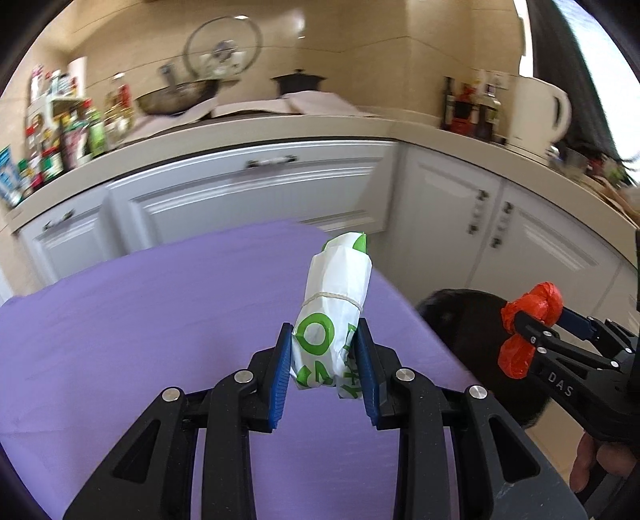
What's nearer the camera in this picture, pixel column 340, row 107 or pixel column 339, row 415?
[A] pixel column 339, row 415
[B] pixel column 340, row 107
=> [A] pixel column 339, row 415
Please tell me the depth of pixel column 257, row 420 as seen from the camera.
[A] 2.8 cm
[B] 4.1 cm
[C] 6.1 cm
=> [C] 6.1 cm
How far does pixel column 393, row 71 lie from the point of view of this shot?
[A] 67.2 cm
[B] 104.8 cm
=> [A] 67.2 cm
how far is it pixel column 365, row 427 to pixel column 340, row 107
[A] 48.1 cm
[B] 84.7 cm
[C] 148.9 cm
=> [B] 84.7 cm
